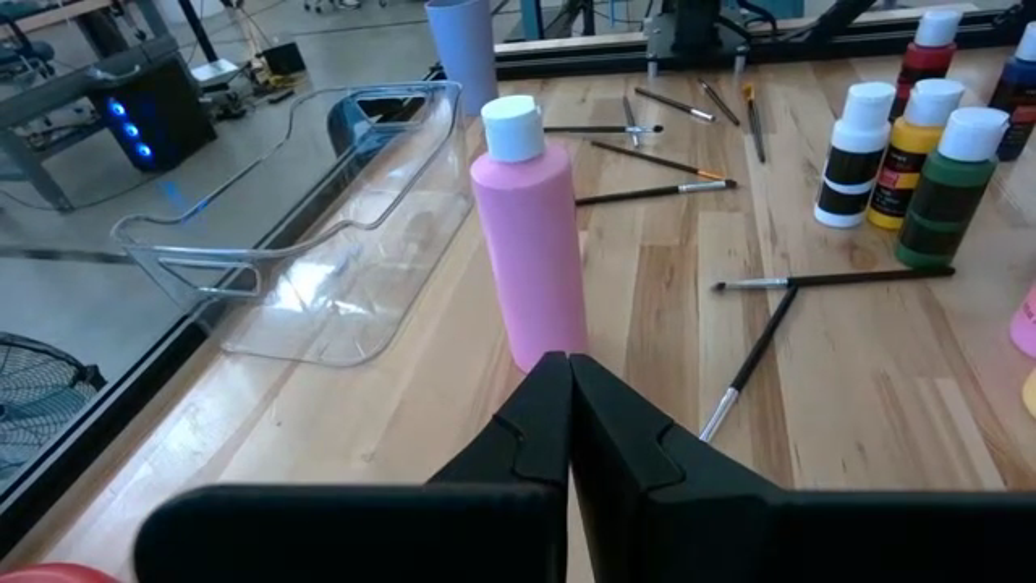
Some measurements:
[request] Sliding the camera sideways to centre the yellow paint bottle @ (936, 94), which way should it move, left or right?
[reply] Right.
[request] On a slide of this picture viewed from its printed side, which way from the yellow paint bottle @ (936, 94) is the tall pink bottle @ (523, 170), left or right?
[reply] Left.
